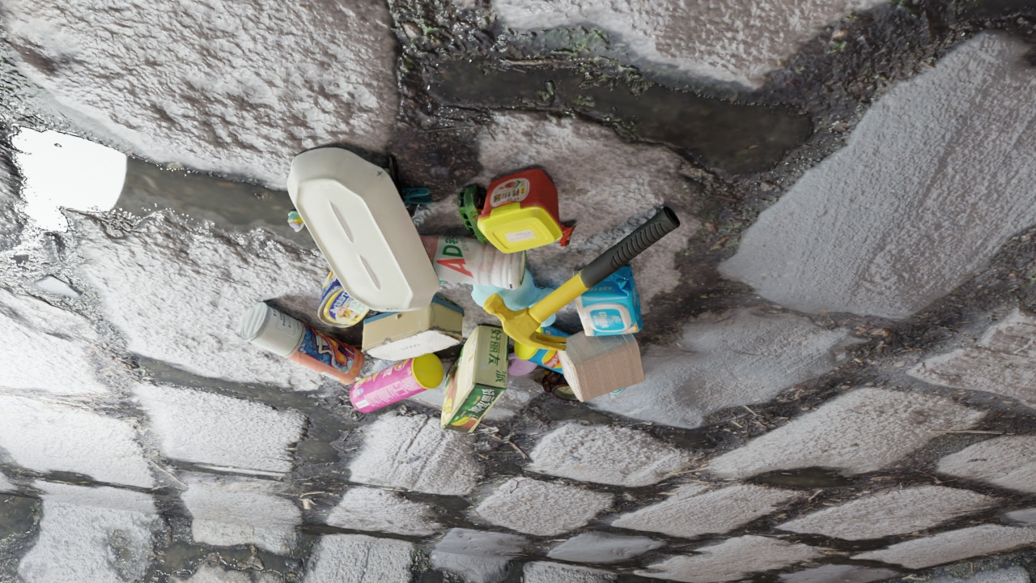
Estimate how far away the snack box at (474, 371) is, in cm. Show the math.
Opposite edges: (494, 325), (466, 432)
Real size across the line of sight ≈ 19.7 cm
Apparent size = sqrt((494 - 466)^2 + (432 - 325)^2) = 111 px
Focal length ≈ 740 px
Depth = focal length * real size / apparent size = 740 * 19.7 / 111 = 131.3 cm
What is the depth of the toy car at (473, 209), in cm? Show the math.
Opposite edges: (475, 183), (477, 240)
Real size across the line of sight ≈ 7.3 cm
Apparent size = sqrt((477 - 475)^2 + (240 - 183)^2) = 57 px
Depth = focal length * real size / apparent size = 740 * 7.3 / 57 = 94.8 cm
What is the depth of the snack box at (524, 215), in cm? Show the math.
Opposite edges: (478, 228), (573, 228)
Real size across the line of sight ≈ 11.6 cm
Apparent size = 573 - 478 = 95 px
Depth = focal length * real size / apparent size = 740 * 11.6 / 95 = 90.4 cm
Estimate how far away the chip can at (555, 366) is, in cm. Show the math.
Opposite edges: (517, 345), (623, 390)
Real size across the line of sight ≈ 19.7 cm
Apparent size = sqrt((623 - 517)^2 + (390 - 345)^2) = 115 px
Depth = focal length * real size / apparent size = 740 * 19.7 / 115 = 126.8 cm
